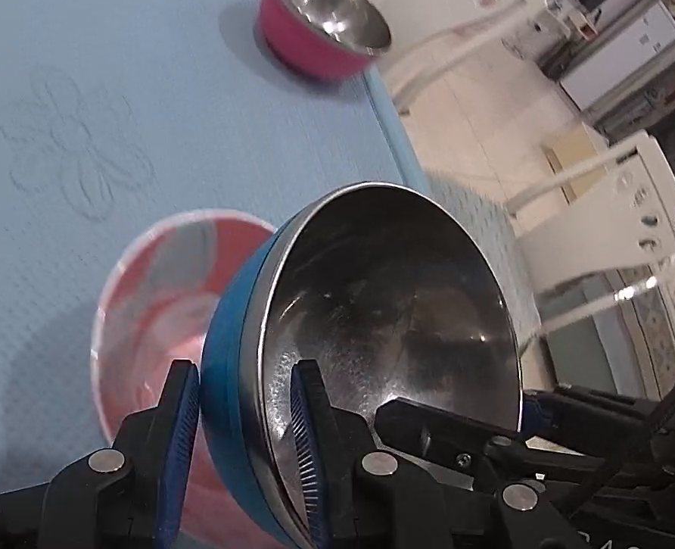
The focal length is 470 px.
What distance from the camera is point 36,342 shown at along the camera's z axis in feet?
0.54

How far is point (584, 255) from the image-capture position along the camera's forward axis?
0.99m

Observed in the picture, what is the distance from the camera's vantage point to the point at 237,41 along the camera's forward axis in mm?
323

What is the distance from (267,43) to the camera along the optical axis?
13.58 inches

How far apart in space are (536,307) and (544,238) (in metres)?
0.17

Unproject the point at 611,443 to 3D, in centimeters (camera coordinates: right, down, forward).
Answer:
(11.3, 6.7, 15.5)

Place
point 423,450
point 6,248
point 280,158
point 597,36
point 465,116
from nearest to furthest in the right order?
point 423,450 → point 6,248 → point 280,158 → point 465,116 → point 597,36

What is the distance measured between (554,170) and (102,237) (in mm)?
3088

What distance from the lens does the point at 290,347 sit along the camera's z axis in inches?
6.24

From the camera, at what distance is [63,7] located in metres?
0.23

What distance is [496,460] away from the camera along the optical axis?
12.6cm

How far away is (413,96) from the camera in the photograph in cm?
97.4

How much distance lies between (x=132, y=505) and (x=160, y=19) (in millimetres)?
326

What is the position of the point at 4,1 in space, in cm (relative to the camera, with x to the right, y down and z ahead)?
(-20.9, -18.2, 20.6)

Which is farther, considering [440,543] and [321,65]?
[321,65]

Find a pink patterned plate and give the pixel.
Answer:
[158, 294]

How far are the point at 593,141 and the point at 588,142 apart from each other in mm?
55

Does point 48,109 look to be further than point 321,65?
No
